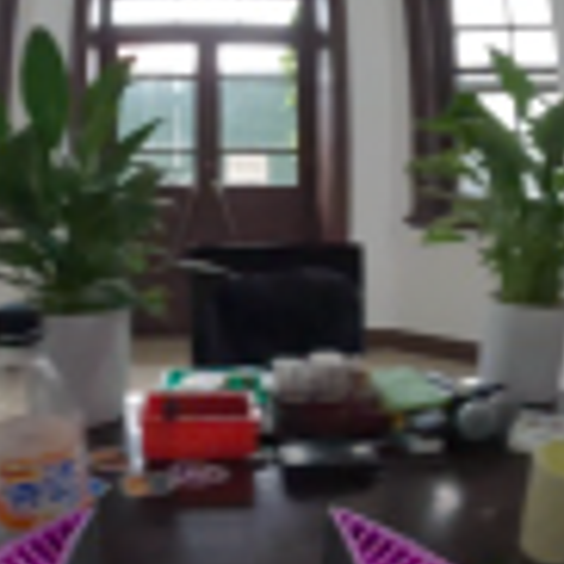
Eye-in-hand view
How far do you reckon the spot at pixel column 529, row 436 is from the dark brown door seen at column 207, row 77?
I'd say 369cm.

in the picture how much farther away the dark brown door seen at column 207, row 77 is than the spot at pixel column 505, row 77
by 298cm

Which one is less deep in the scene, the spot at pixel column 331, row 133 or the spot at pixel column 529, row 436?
It looks like the spot at pixel column 529, row 436 is nearer.

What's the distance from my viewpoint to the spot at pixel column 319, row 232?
It's roughly 391cm from the lens.

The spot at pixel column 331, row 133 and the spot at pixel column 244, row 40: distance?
Approximately 101cm.

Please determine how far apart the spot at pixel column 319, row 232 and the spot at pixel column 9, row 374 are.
Best guess: 368cm.

